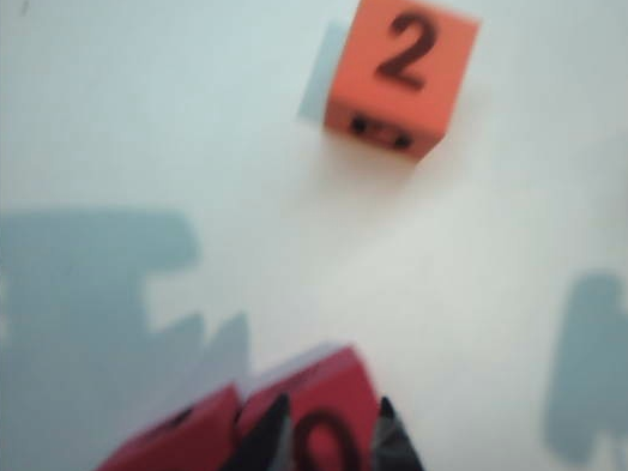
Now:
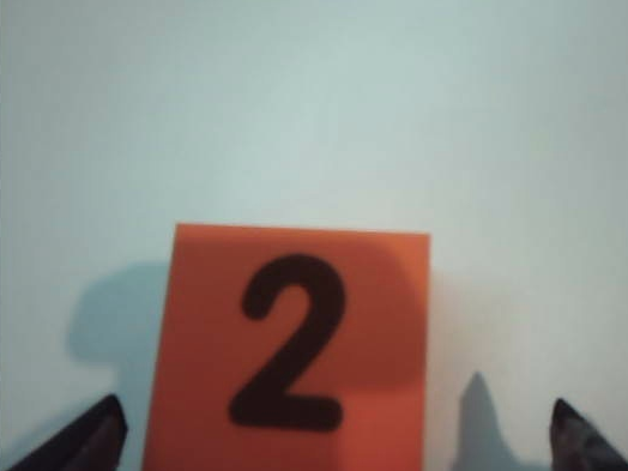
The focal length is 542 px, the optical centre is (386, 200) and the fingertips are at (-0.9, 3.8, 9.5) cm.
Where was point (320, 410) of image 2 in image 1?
[415, 83]
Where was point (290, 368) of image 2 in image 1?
[405, 62]
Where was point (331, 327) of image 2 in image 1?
[427, 49]
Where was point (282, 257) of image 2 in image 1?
[412, 10]
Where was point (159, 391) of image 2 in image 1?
[344, 56]
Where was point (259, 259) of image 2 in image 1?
[402, 8]
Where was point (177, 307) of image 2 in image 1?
[360, 20]
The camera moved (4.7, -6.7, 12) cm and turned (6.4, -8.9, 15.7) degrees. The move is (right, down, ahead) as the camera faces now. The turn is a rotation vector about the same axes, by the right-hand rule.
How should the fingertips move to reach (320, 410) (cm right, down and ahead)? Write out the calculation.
Match in image 1: (415, 83)
Lens distortion: small
Corrected for the turn = (415, 83) rotated by (-6.4, 8.9, -15.7) degrees = (474, 128)
Shift in y = 128 - 410 = -282 px
Pixels from centre = 128 - 200 = -72 px
Depth = (focal length * move down - pixels from centre * move ahead) / shift = (542 * (-6.7) - (-72) * 12) / (-282) = (-3631.4 - (-864)) / (-282) = -2767.4 / (-282) = 9.8 cm
Right of the camera = (x - centre x) * depth / focal length = (320 - 386) * 9.8 / 542 = -1.2 cm
Down from the camera = (y - centre y) * depth / focal length = (410 - 200) * 9.8 / 542 = 3.8 cm
Offset = (right, down, depth) - fingertips = (-1.2, 3.8, 9.8) - (-0.9, 3.8, 9.5) = (-0.3, 0.0, 0.3) cm
Is that point where the fingertips would close? yes
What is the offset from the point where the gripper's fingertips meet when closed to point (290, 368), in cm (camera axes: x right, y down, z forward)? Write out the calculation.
Match in image 1: (405, 62)
Lens distortion: small
Corrected for the turn = (405, 62) rotated by (-6.4, 8.9, -15.7) degrees = (458, 112)
Shift in y = 112 - 368 = -256 px
Pixels from centre = 112 - 200 = -88 px
Depth = (focal length * move down - pixels from centre * move ahead) / shift = (542 * (-6.7) - (-88) * 12) / (-256) = (-3631.4 - (-1056)) / (-256) = -2575.4 / (-256) = 10.1 cm
Right of the camera = (x - centre x) * depth / focal length = (290 - 386) * 10.1 / 542 = -1.8 cm
Down from the camera = (y - centre y) * depth / focal length = (368 - 200) * 10.1 / 542 = 3.1 cm
Offset = (right, down, depth) - fingertips = (-1.8, 3.1, 10.1) - (-0.9, 3.8, 9.5) = (-0.9, -0.7, 0.6) cm
Is that point where the fingertips would close? maybe
